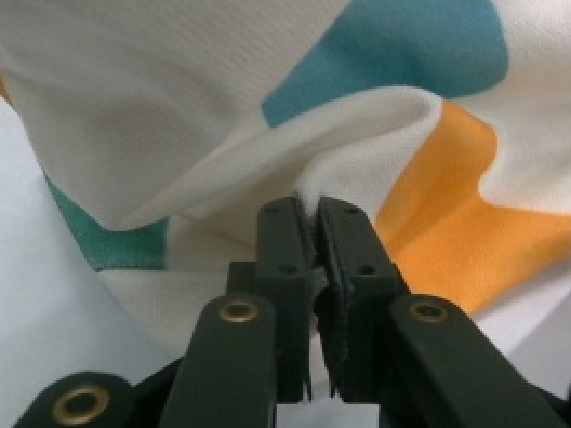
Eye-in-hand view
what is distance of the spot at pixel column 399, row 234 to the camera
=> approx. 132 mm
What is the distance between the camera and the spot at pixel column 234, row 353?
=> approx. 63 mm
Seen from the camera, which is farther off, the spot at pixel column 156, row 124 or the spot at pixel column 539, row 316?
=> the spot at pixel column 539, row 316
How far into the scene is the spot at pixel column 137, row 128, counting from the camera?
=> approx. 78 mm
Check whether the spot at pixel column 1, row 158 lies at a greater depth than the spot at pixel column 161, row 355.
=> yes
